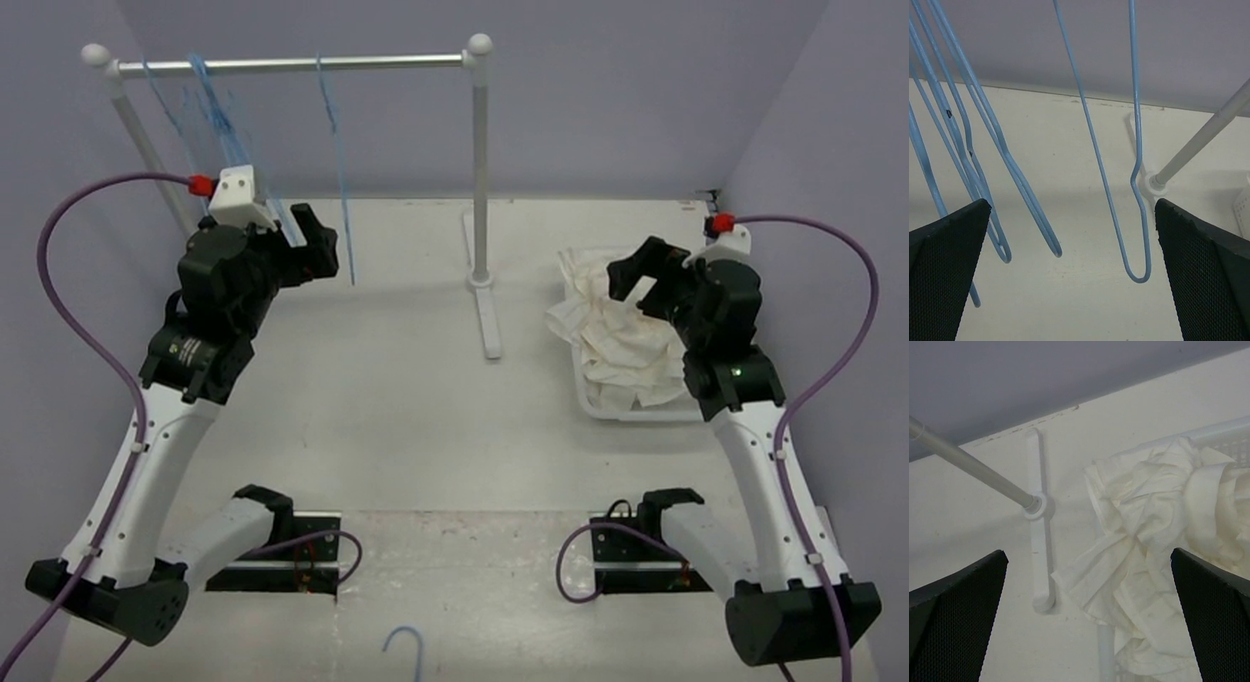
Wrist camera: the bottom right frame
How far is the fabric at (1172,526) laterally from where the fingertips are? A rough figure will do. right by 79 mm
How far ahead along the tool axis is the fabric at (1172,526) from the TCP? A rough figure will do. approx. 84 mm
